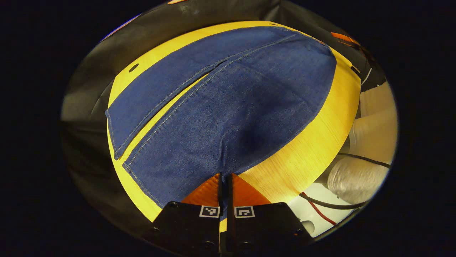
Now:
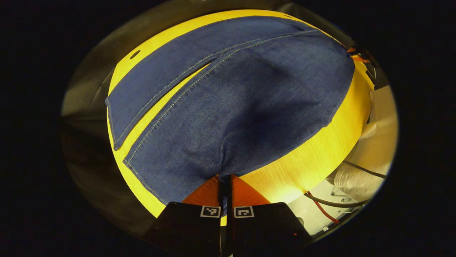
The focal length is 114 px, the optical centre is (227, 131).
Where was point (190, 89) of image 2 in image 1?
[190, 97]
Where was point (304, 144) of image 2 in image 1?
[295, 136]
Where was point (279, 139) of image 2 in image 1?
[270, 133]
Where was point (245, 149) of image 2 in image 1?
[239, 145]
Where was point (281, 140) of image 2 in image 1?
[272, 133]
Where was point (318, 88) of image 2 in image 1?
[300, 86]
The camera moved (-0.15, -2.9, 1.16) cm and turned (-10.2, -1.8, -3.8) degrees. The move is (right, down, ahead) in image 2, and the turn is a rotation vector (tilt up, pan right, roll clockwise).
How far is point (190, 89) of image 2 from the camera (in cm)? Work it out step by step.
In image 1: (190, 97)
Lens distortion: too large to triangulate
Estimated depth ≈ 14.9 cm
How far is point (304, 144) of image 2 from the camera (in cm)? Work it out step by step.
In image 1: (295, 136)
Lens distortion: too large to triangulate
Estimated depth ≈ 12.3 cm
